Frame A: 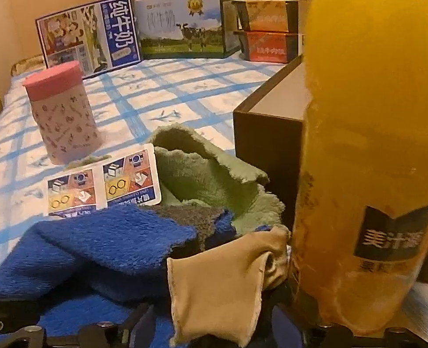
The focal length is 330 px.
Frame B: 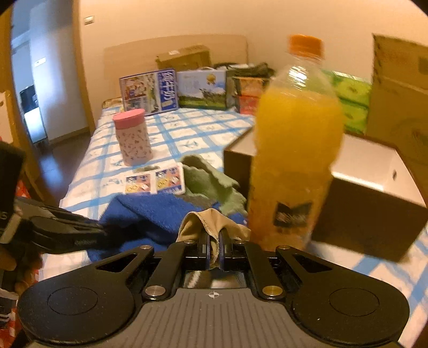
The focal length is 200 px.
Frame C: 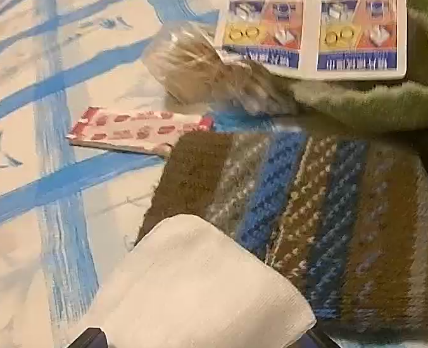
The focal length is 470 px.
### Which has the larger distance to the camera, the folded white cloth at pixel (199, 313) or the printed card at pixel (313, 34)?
printed card

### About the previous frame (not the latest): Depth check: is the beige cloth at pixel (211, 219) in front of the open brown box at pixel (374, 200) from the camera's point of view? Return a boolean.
true

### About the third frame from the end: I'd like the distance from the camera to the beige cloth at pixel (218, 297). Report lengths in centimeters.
16.6

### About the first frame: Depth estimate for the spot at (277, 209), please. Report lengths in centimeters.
23.3

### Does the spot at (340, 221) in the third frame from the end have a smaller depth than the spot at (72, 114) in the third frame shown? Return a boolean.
true

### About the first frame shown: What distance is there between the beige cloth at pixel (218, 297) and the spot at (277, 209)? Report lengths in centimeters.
8.9

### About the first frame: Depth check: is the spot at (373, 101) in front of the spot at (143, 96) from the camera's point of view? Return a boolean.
true

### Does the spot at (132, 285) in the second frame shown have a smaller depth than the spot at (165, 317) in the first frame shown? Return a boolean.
true

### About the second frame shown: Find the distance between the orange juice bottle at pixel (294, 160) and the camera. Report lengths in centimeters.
15.6

